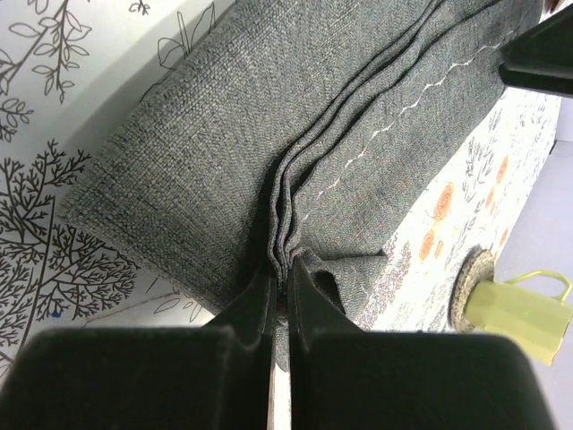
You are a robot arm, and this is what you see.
depth to the cloth layers near (207, 134):
10.4 centimetres
point (497, 115) or point (164, 155) in front:
point (164, 155)
point (250, 165) z-depth:
12.4 centimetres
point (514, 194) depth estimate:
53.8 centimetres
measured distance point (497, 115) to the cloth layers near (207, 134):
35.2 centimetres
point (459, 347) distance to camera:
3.2 centimetres
camera-to-point (109, 267) distance:
11.1 centimetres
